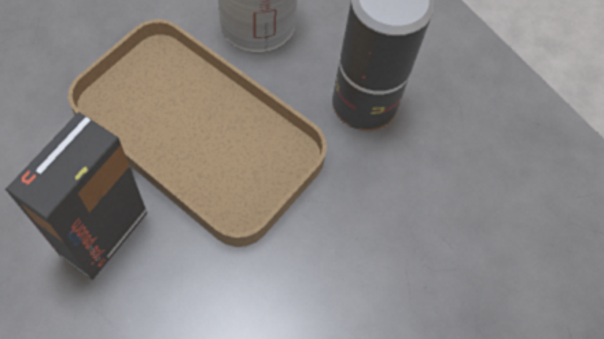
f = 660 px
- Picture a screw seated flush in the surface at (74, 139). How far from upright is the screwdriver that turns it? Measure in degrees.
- approximately 0 deg
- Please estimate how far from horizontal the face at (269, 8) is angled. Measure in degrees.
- approximately 90 deg
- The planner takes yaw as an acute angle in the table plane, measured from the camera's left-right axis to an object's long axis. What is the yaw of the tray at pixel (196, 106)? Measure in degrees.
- approximately 39 deg
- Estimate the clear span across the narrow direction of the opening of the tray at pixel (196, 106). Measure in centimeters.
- approximately 10.7 cm
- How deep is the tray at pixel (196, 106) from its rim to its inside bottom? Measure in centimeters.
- approximately 1.7 cm
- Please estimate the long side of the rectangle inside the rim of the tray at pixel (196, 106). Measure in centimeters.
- approximately 19.0 cm
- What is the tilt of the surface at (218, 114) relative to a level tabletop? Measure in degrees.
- approximately 0 deg
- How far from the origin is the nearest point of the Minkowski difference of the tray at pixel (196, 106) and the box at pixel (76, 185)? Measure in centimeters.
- approximately 1.9 cm
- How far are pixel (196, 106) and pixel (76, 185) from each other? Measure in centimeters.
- approximately 17.8 cm
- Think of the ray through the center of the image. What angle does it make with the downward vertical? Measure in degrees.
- approximately 26 deg
